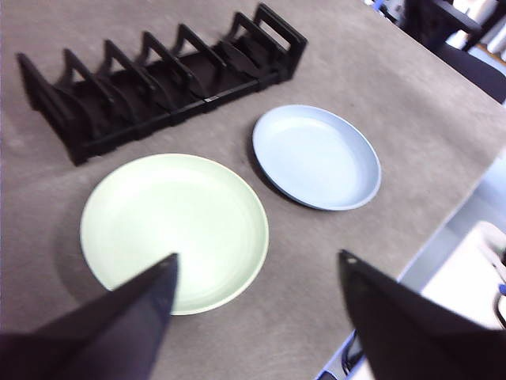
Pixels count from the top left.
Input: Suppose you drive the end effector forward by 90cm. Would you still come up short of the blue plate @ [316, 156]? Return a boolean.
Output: False
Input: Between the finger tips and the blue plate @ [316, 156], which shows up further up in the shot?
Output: The blue plate @ [316, 156]
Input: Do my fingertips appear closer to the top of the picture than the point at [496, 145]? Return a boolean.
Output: False
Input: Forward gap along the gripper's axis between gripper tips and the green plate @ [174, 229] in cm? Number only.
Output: 25.9
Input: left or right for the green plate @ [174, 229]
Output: left
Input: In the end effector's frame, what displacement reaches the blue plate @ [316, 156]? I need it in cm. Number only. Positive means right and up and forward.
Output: (8.8, -7.2, 41.9)
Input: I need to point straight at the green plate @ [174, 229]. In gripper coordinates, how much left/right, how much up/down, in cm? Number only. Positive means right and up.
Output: (-9.8, -11.6)
